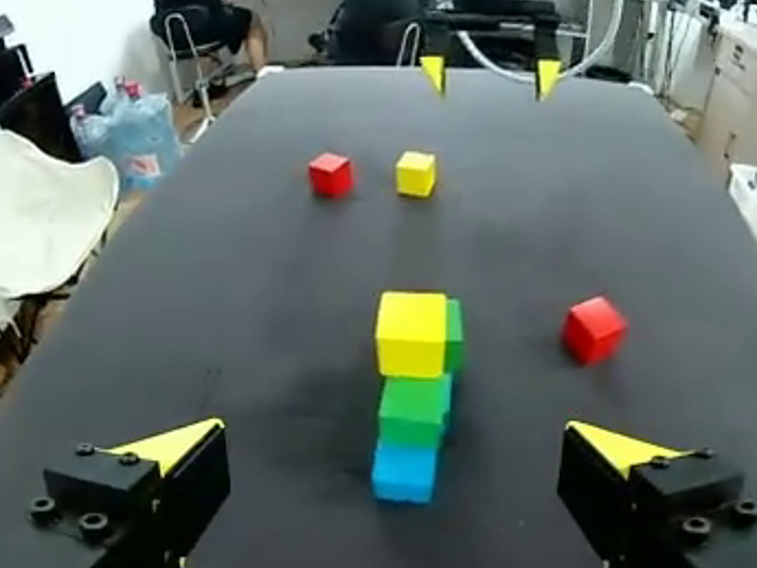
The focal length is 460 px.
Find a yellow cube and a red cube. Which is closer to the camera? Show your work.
Yellow cube: at (411, 321), depth ≈ 21.8 cm
Red cube: at (593, 336), depth ≈ 27.6 cm
Compare the depths: 21.8 < 27.6
Answer: yellow cube
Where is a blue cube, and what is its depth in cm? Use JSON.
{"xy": [402, 470], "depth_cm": 21.7}
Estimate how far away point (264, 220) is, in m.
0.429
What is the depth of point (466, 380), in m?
0.292
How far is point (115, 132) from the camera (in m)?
1.715
